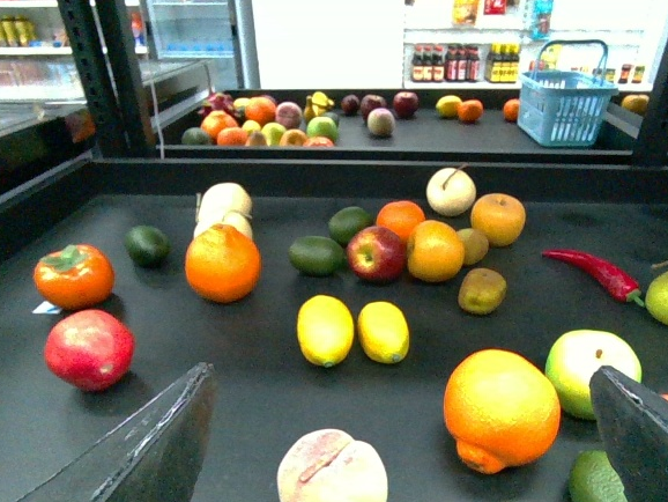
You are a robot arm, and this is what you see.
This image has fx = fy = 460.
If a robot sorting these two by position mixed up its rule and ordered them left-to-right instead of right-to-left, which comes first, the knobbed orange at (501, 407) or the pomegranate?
the pomegranate
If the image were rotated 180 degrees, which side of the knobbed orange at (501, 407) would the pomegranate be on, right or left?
right
